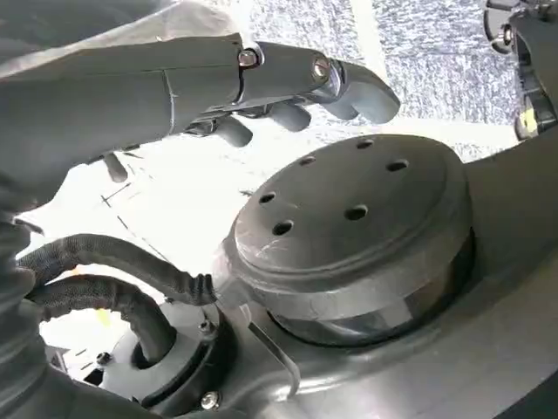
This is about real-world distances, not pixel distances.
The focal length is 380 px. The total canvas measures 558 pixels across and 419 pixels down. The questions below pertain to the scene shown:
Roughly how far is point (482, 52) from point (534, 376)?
577mm

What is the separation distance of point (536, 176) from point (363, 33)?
0.63m

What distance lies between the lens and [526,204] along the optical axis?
0.619ft

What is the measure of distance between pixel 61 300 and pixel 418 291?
0.16 metres

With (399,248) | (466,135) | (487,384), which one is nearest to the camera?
(399,248)

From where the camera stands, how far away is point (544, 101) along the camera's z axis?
28.7 centimetres

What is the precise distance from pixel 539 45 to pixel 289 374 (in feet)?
1.29

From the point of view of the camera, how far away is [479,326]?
16.2 cm

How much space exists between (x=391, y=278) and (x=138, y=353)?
143 mm

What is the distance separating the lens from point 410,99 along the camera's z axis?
0.77 metres

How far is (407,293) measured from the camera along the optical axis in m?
0.14

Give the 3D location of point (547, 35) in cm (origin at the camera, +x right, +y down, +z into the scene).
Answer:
(27.5, -17.8, 37.4)

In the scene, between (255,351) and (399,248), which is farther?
(255,351)

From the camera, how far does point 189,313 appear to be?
20.7 cm

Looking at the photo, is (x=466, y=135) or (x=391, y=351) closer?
(x=391, y=351)

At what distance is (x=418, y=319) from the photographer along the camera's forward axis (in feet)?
0.52

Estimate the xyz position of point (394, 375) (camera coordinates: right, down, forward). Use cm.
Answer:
(5.0, 7.3, 16.1)

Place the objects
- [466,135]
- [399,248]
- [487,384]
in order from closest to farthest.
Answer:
[399,248] → [487,384] → [466,135]

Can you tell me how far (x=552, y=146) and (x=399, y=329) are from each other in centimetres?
15.7

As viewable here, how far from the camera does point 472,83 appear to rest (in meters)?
0.66

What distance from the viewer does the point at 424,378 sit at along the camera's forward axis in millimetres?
165

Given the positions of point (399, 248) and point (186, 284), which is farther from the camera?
point (186, 284)

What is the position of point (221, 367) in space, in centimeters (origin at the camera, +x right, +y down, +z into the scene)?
(-2.8, 7.8, 18.5)
